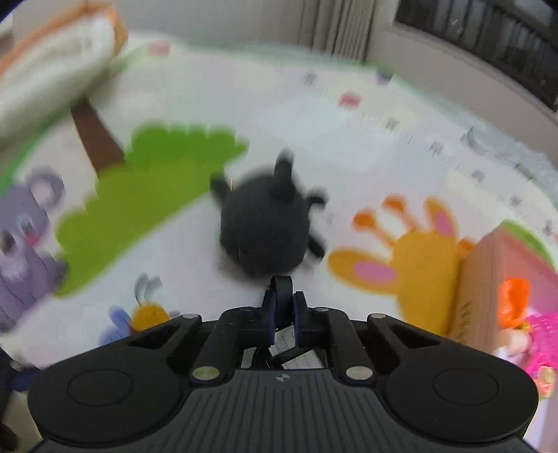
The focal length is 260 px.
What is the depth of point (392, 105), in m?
0.504
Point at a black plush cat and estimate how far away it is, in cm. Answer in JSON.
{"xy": [265, 237], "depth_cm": 16.7}
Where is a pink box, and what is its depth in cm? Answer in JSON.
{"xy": [488, 279], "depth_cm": 16.2}
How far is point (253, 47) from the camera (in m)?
0.866
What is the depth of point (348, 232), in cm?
24.6
